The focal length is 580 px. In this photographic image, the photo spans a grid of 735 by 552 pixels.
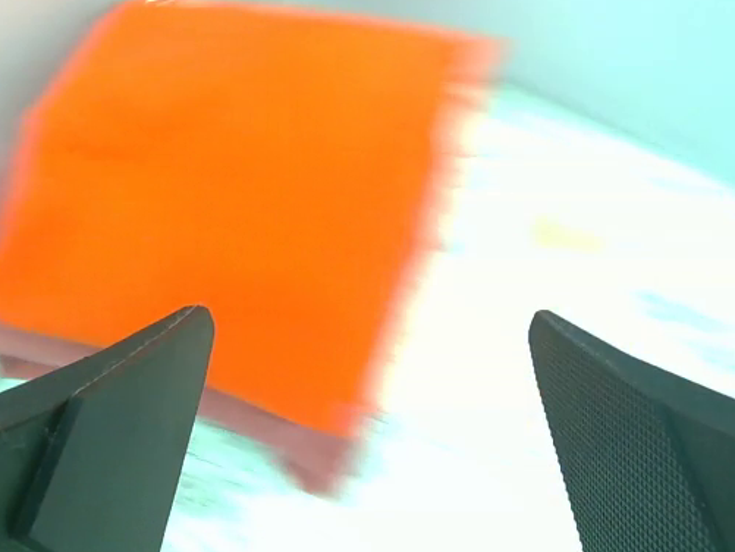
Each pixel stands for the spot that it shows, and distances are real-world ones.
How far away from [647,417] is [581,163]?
31.9 cm

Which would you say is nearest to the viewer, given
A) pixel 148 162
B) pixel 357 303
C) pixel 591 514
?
pixel 591 514

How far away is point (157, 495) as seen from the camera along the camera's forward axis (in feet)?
0.387

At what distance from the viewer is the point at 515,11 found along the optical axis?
0.323m

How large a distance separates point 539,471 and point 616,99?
227 mm

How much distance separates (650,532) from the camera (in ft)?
0.281

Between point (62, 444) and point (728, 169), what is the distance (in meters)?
0.396

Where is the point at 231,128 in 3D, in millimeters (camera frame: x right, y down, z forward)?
(-72, -78, 302)

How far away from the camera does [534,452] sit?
332 millimetres

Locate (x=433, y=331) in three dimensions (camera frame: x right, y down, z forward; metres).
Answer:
(0.039, 0.032, 0.341)

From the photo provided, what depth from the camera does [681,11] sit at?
0.933ft

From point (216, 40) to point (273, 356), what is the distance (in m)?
0.181

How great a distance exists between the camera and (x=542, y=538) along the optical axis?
0.323 meters

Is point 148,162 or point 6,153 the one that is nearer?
point 148,162

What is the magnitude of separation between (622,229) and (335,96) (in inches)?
7.99

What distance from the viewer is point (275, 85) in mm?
306

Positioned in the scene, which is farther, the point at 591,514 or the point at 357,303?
the point at 357,303

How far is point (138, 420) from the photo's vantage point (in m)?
0.107

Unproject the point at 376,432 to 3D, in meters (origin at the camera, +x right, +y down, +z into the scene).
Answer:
(0.005, 0.088, 0.327)

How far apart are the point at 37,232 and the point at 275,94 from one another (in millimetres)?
142

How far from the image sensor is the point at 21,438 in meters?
0.072

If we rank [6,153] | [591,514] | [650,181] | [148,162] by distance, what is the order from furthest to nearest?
[650,181] → [6,153] → [148,162] → [591,514]

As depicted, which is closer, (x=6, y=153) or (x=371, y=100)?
(x=371, y=100)
